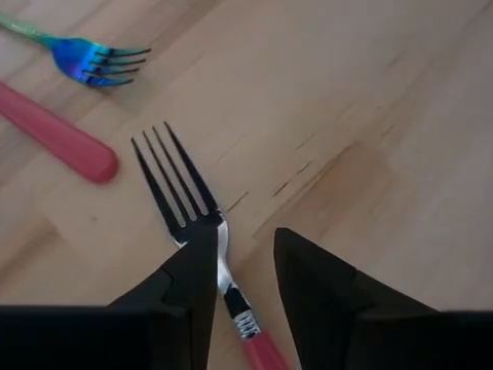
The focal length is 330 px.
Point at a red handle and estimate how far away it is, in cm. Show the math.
Location: (89, 157)
Edge pixels: (33, 137), (50, 112)
Apparent size = √((50 − 33)² + (137 − 112)²) = 30 px
Actual size ≈ 1.6 cm
Depth = focal length × actual size / apparent size = 330 × 1.6 / 30 = 17.6 cm
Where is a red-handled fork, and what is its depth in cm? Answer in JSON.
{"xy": [263, 354], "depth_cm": 13.9}
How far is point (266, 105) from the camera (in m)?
0.18
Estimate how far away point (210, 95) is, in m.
0.18
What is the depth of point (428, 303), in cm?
15.0
